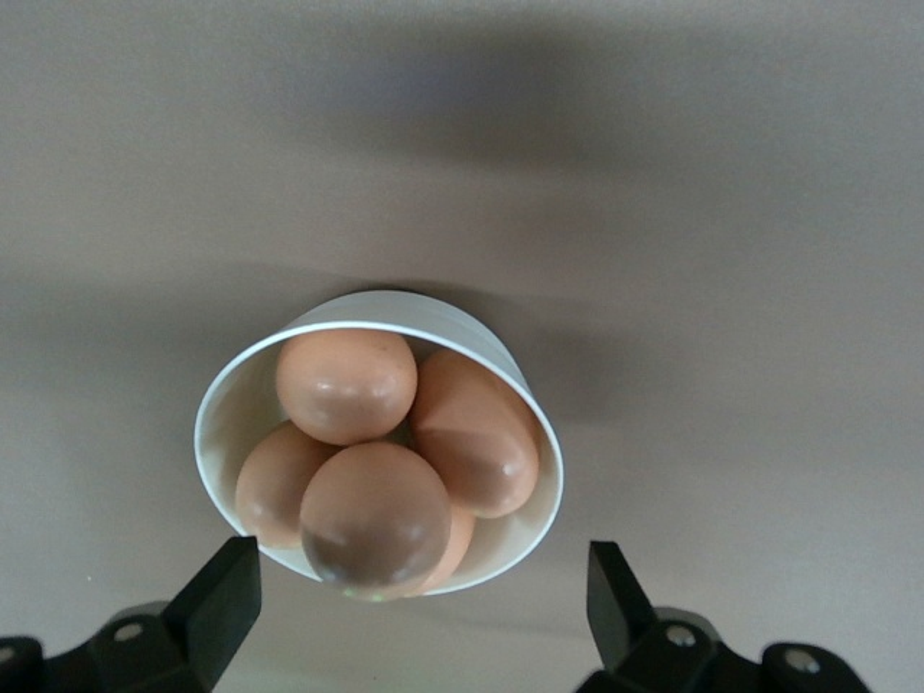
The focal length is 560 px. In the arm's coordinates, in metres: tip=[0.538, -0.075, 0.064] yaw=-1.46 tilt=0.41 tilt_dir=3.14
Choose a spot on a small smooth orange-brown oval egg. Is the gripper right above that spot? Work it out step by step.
Small smooth orange-brown oval egg: pixel (344, 381)
Going straight down, the gripper lands at: (428, 552)
Error right in the picture ≈ -0.024 m
Error up in the picture ≈ 0.046 m
Picture right, in the arm's axes = (cos(yaw), sin(yaw)) = (cos(-1.46), sin(-1.46)) = (0.111, -0.994)
Picture up, in the arm's axes = (-sin(yaw), cos(yaw)) = (0.994, 0.111)
Move = error right * picture right + error up * picture up = -0.024 * (0.111, -0.994) + 0.046 * (0.994, 0.111) = (0.043, 0.029) m
Target = tip + move = (0.538, -0.075) + (0.043, 0.029) = (0.581, -0.046) m
Distance to move = sqrt(0.043^2 + 0.029^2) = 0.052 m
Lined up (within 0.02 m)? 0.052 >= 0.02, so no
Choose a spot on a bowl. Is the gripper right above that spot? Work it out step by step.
Bowl: pixel (238, 410)
Going straight down, the gripper lands at: (428, 552)
Error right in the picture ≈ -0.069 m
Error up in the picture ≈ 0.018 m
Picture right, in the arm's axes = (cos(yaw), sin(yaw)) = (cos(-1.46), sin(-1.46)) = (0.111, -0.994)
Picture up, in the arm's axes = (-sin(yaw), cos(yaw)) = (0.994, 0.111)
Move = error right * picture right + error up * picture up = -0.069 * (0.111, -0.994) + 0.018 * (0.994, 0.111) = (0.010, 0.071) m
Target = tip + move = (0.538, -0.075) + (0.010, 0.071) = (0.548, -0.004) m
Distance to move = sqrt(0.010^2 + 0.071^2) = 0.072 m
Lined up (within 0.02 m)? 0.072 >= 0.02, so no
